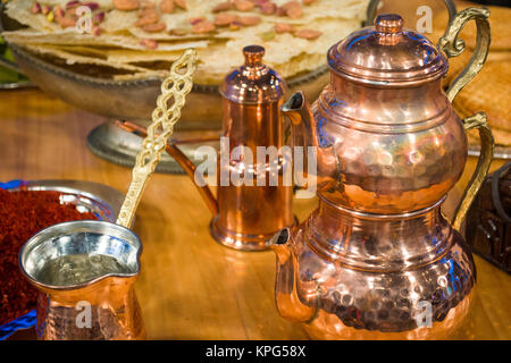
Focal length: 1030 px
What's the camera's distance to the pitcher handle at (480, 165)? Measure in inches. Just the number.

35.8

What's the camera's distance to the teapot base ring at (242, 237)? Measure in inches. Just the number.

42.5

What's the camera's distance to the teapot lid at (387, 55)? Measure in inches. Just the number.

31.6

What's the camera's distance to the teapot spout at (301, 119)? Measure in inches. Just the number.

32.7

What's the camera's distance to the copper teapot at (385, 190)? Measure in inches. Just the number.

32.0

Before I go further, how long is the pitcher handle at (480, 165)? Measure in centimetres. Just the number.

10.5

